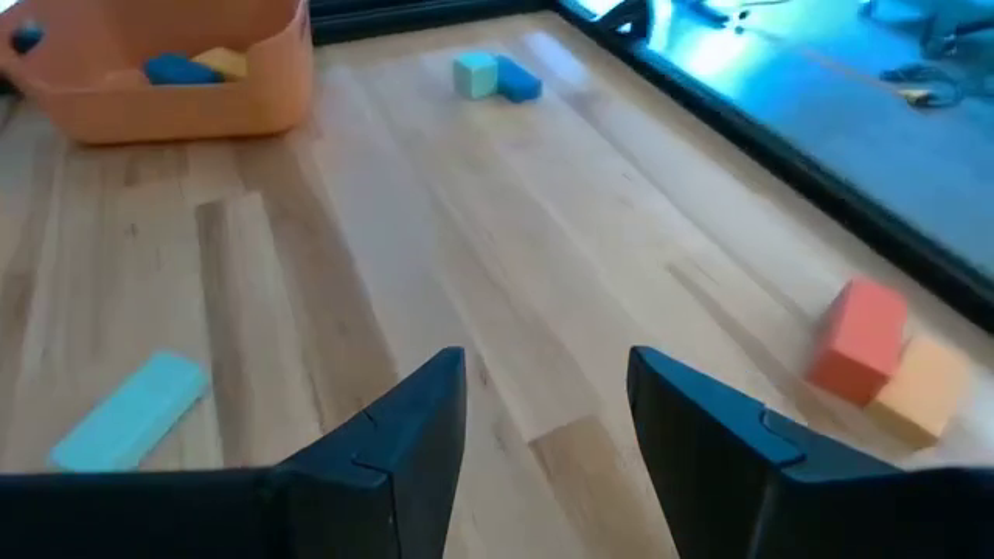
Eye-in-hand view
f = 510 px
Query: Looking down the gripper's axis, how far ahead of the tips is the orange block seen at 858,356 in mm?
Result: About 121 mm
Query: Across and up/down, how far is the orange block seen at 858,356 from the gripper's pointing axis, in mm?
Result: Right 161 mm / down 65 mm
